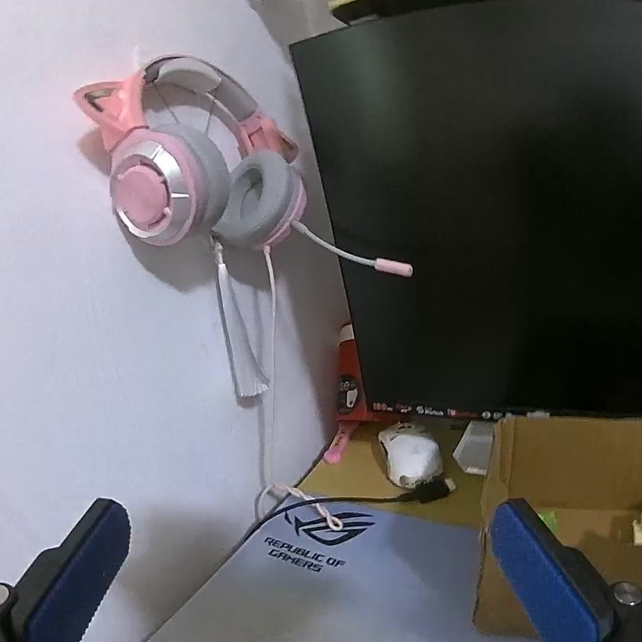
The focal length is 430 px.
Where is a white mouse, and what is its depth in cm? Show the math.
Position in the image: (411, 450)
Edge pixels: (387, 460), (439, 448)
Size in pixels = sqrt((439 - 387)**2 + (460 - 448)**2) = 53 px
Actual size ~ 6.0 cm
Distance from the camera = focal length * actual size / size in pixels = 430 * 6.0 / 53 = 48.7 cm
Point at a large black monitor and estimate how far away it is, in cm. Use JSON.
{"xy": [627, 199], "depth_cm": 22.5}
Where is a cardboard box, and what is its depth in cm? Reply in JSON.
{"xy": [593, 472], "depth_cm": 32.2}
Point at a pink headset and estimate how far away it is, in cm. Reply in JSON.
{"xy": [171, 183], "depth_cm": 26.2}
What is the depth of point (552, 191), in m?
0.25
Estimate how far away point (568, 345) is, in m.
0.30
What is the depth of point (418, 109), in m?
0.27
